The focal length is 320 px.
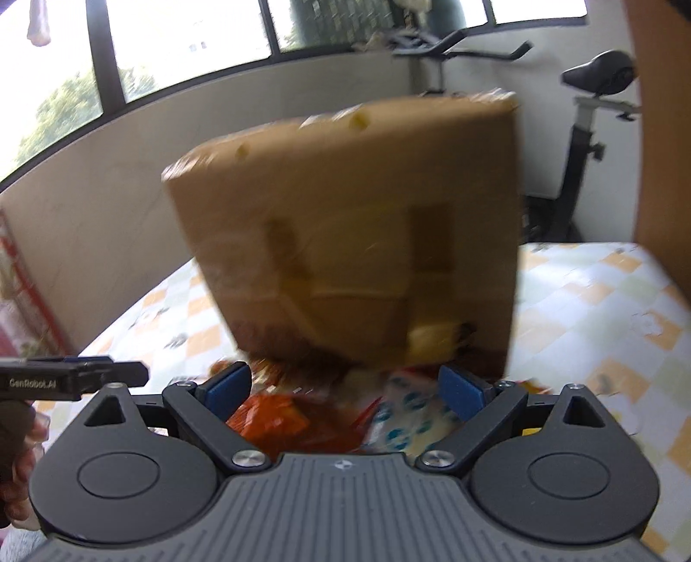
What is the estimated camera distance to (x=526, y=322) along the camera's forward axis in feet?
0.967

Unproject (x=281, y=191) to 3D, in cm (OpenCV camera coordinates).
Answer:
(-4.2, -6.5, 21.1)

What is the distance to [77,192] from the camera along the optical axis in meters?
0.849

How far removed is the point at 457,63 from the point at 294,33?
29.54 inches

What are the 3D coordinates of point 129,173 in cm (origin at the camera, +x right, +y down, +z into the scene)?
(-77.9, -41.3, 93.2)

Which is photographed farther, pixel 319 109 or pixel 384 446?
pixel 319 109

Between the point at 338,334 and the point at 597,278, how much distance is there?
0.332 meters

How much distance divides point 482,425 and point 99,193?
130.5cm

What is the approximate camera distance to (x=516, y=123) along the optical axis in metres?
0.146

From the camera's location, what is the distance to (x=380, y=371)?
28.8 cm

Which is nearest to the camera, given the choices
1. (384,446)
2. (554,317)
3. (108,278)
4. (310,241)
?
(384,446)

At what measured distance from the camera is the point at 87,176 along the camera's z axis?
85.1cm

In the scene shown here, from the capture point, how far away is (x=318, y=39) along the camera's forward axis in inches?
47.44

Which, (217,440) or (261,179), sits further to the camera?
(261,179)

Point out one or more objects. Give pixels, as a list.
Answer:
- orange packet [272, 415]
- exercise bike [603, 76]
- brown panel [661, 130]

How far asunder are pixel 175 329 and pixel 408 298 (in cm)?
36.7

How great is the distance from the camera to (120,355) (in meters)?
0.407

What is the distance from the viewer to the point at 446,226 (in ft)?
0.622
